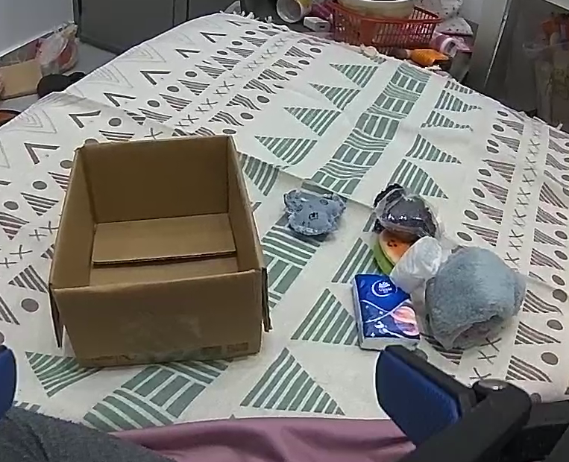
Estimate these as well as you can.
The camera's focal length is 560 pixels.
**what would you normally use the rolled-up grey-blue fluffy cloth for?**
it looks like a towel, so it's normally used for drying or wiping things.

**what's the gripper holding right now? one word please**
nothing

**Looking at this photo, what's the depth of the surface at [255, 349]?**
429 millimetres

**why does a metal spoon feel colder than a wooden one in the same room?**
metal conducts heat away from your hand faster than wood does.

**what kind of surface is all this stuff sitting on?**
it's on a table covered with a white cloth that has green and brown geometric patterns.

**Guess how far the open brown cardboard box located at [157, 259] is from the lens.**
503 millimetres

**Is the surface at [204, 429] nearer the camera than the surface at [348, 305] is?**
Yes

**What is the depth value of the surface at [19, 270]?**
483 millimetres

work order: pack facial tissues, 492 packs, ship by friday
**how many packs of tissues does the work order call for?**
492 packs

